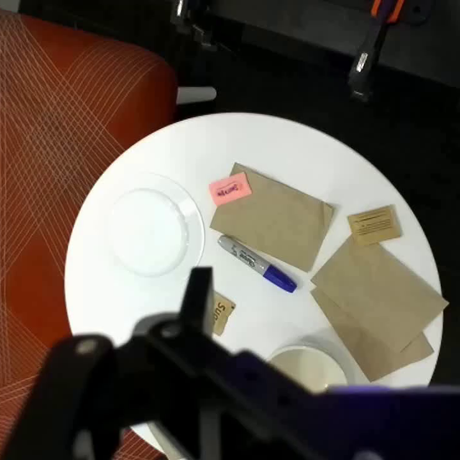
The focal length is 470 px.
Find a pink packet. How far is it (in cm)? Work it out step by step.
Position in the image: (230, 189)
Opposite edges: (211, 195), (247, 182)
Size in the image = sqrt((247 - 211)^2 + (195 - 182)^2) = 38 px
Real size ≈ 5.8 cm
Distance from the camera = focal length * real size / size in the image = 470 * 5.8 / 38 = 71.7 cm
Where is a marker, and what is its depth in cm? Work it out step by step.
Position in the image: (268, 270)
Opposite edges: (220, 238), (294, 289)
Size in the image = sqrt((294 - 220)^2 + (289 - 238)^2) = 90 px
Real size ≈ 13.5 cm
Distance from the camera = focal length * real size / size in the image = 470 * 13.5 / 90 = 70.5 cm
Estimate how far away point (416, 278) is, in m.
0.669
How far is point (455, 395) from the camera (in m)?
0.096
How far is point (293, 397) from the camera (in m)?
0.085
